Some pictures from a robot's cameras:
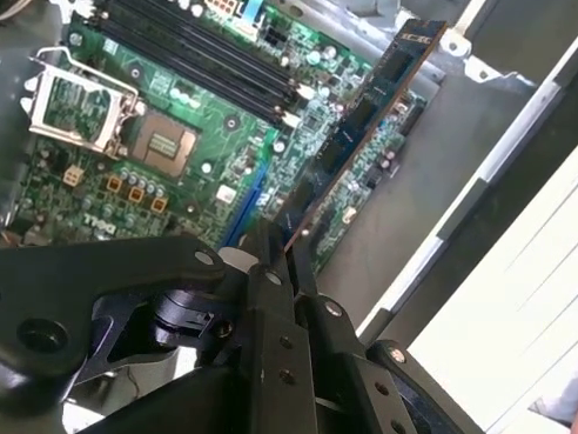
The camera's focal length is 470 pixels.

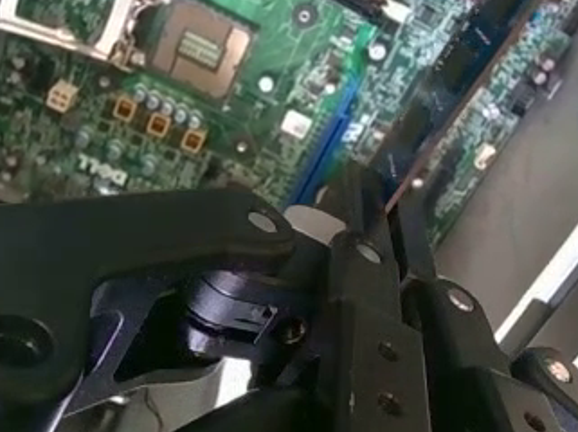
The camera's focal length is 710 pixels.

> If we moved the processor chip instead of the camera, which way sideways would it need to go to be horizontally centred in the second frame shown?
right
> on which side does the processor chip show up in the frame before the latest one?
left
